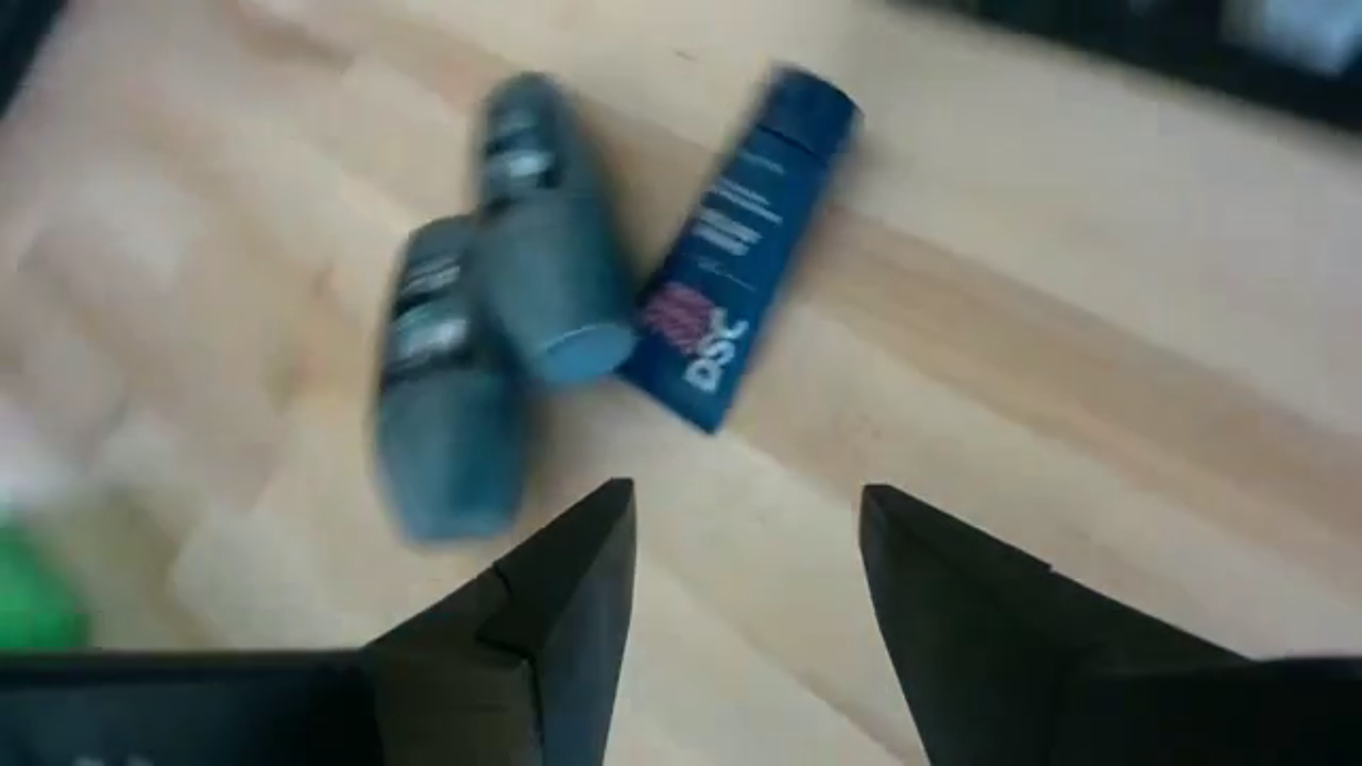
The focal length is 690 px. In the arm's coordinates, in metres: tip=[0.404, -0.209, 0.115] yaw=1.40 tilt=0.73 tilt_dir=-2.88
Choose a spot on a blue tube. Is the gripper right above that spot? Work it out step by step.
Blue tube: pixel (743, 245)
Going straight down, the gripper lands at: (846, 552)
Error right in the image ≈ -0.018 m
Error up in the image ≈ 0.084 m
Image right, in the arm's axes = (cos(yaw), sin(yaw)) = (cos(1.40), sin(1.40)) = (0.170, 0.985)
Image up, in the arm's axes = (-sin(yaw), cos(yaw)) = (-0.985, 0.170)
Move = error right × image right + error up × image up = -0.018 × (0.170, 0.985) + 0.084 × (-0.985, 0.170) = (-0.086, -0.003) m
New position = tip + move = (0.404, -0.209) + (-0.086, -0.003) = (0.318, -0.212) m
Distance to move = √((-0.086)² + (-0.003)²) = 0.086 m
Lined up (within 0.02 m)? 0.086 ≥ 0.02, so no
